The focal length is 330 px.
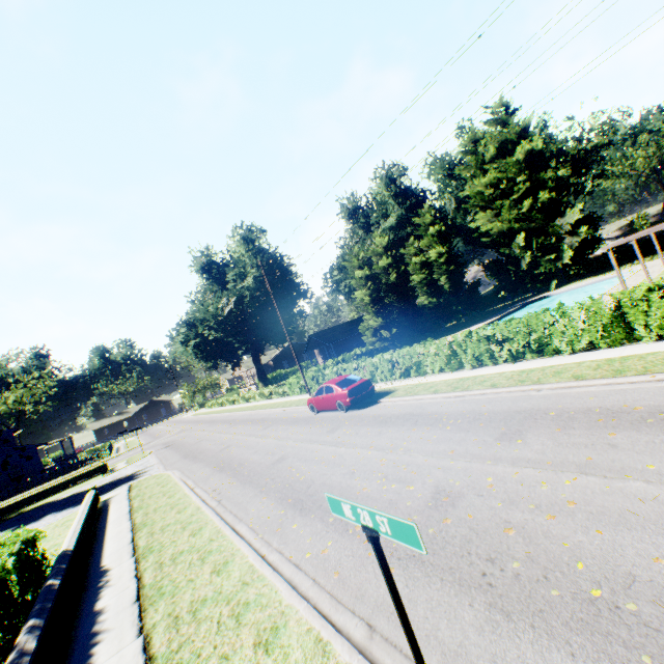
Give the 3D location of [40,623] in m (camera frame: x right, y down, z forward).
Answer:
(-5.09, 5.09, 5.81)

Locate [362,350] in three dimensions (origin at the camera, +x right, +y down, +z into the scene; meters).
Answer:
(3.43, 2.03, 37.16)

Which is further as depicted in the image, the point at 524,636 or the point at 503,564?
the point at 503,564

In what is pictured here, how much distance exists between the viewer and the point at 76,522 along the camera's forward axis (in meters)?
11.7

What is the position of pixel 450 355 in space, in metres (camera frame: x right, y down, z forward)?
(5.76, 1.13, 16.09)

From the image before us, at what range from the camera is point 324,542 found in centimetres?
648

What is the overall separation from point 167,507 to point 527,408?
489 inches

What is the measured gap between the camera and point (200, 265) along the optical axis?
45781 mm

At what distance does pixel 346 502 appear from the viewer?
2367 mm

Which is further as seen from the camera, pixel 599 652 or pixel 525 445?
pixel 525 445

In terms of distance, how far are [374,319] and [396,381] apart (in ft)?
54.5

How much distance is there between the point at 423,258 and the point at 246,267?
2199 centimetres

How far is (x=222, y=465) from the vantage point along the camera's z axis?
51.5 feet

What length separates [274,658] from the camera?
4195 millimetres

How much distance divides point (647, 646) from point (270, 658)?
4.05m

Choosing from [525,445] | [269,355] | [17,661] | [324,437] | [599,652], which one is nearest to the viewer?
[599,652]

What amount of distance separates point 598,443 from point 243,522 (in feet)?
27.2

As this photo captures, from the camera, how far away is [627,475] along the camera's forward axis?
516cm

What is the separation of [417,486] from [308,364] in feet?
197

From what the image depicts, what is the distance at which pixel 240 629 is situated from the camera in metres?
4.90

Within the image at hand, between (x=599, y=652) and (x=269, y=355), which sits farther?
(x=269, y=355)

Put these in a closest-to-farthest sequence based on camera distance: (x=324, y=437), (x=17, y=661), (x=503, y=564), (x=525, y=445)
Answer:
1. (x=503, y=564)
2. (x=17, y=661)
3. (x=525, y=445)
4. (x=324, y=437)

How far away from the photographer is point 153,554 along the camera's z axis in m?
8.56
